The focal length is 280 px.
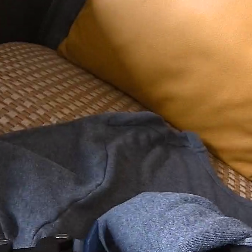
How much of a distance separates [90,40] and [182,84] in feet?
0.521

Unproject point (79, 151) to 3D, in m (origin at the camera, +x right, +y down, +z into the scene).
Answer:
(-0.043, 0.022, 0.251)

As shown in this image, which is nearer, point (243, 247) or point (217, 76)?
point (243, 247)

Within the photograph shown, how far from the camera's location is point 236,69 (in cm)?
31.8

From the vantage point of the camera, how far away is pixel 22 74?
35.4 cm

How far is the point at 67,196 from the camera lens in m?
0.197

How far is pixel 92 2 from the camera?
393mm

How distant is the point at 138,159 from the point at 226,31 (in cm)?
18.9

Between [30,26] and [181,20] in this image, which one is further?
[30,26]

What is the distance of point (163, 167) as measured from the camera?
290 mm

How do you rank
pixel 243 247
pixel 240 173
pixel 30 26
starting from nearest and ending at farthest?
pixel 243 247
pixel 240 173
pixel 30 26

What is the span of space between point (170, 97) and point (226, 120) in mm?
80

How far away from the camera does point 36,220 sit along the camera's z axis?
0.554 ft

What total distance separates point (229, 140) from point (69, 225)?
251mm

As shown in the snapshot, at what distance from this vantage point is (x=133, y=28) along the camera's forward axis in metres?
0.368

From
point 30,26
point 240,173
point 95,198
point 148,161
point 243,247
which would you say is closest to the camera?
point 243,247

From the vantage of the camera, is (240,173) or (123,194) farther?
(240,173)

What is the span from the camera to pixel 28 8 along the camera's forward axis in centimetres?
44.1

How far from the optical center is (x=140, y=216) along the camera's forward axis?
0.108m

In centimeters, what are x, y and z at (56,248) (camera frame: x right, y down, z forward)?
(-2.4, 4.1, 8.5)

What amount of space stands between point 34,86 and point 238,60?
255 mm

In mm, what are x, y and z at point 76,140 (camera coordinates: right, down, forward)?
(-47, 13, 262)

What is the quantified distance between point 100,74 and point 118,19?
9.0 cm
